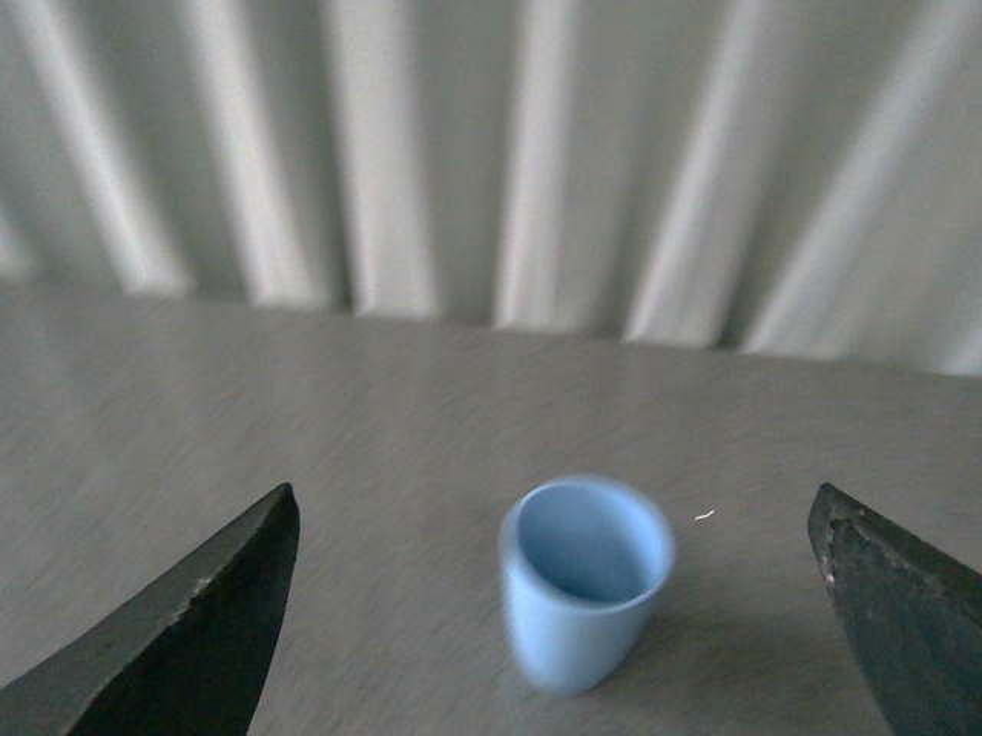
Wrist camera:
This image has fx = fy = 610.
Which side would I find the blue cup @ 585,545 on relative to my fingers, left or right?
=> Right
